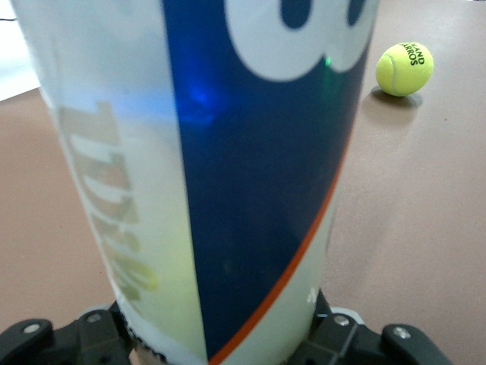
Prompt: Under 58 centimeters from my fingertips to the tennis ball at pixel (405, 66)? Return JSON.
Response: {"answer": true}

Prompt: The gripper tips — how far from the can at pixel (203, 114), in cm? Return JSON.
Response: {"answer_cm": 13.5}

